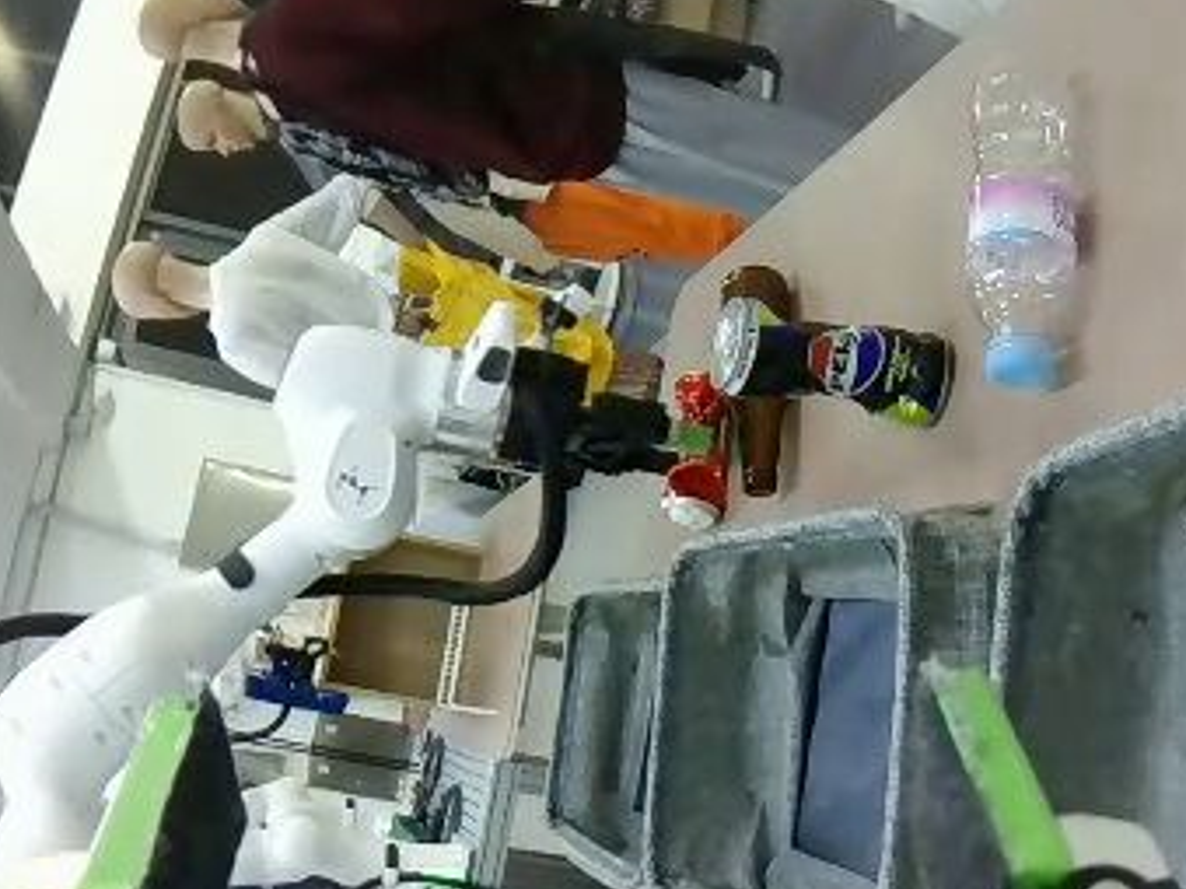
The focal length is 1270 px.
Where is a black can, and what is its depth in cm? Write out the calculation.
Position in the image: (897, 372)
Endpoints: (713, 342), (950, 389)
Apparent size = √((950 - 713)² + (389 - 342)²) = 242 px
True size ≈ 13.9 cm
Depth = focal length · true size / apparent size = 1270 · 13.9 / 242 = 72.9 cm
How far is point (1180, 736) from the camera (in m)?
0.427
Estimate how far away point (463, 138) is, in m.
2.159
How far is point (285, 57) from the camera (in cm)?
204.2
